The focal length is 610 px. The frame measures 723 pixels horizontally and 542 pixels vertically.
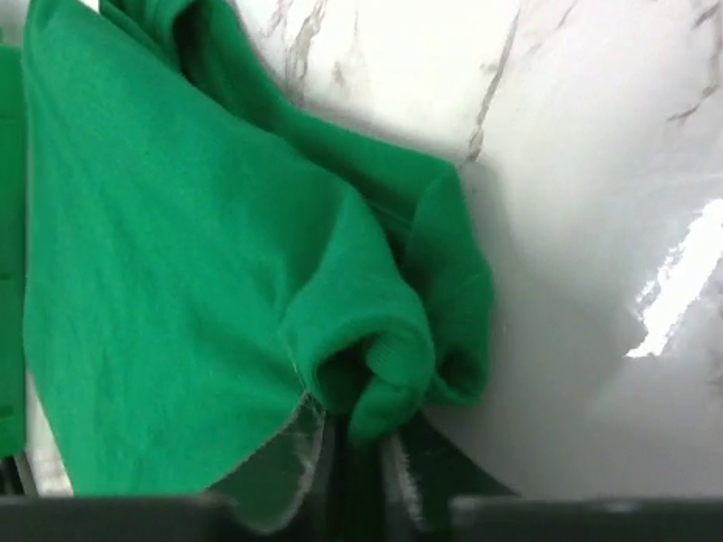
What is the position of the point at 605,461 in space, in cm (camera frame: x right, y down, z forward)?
(4.4, 3.5, 10.8)

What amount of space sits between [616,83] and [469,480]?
0.233 ft

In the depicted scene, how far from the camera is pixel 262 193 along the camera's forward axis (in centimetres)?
15.1

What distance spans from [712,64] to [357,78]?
0.087 meters

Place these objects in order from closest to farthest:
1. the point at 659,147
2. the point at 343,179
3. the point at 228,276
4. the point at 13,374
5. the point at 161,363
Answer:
the point at 659,147 < the point at 343,179 < the point at 228,276 < the point at 161,363 < the point at 13,374

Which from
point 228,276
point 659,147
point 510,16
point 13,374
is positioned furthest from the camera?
point 13,374

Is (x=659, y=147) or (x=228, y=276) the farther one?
(x=228, y=276)

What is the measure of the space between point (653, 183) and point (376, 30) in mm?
81

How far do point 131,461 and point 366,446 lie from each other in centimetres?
15.1

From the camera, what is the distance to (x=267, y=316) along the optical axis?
158 mm

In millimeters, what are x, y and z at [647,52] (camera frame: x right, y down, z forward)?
(47, -36, 101)

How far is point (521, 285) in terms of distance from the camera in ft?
0.398

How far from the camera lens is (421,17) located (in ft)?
0.459

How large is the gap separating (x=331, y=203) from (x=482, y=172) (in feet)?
0.122

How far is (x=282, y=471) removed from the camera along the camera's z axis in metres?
0.085

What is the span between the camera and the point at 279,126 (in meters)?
0.174

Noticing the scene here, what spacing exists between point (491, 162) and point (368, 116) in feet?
0.137

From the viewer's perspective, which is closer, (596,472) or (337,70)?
(596,472)

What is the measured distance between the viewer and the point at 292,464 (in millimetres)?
88

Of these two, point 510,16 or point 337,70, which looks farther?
point 337,70

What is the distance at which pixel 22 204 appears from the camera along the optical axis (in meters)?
0.472

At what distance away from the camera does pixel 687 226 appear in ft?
0.315

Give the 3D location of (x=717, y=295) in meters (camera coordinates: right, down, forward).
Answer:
(0.055, 0.004, 0.093)
